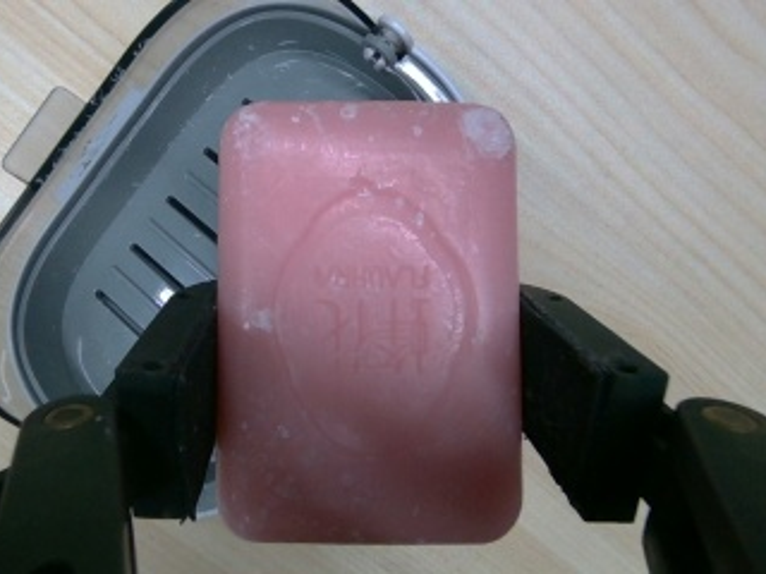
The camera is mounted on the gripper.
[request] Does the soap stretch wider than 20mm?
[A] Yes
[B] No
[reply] A
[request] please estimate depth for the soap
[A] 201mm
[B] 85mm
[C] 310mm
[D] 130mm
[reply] B
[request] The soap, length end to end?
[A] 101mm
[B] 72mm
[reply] B
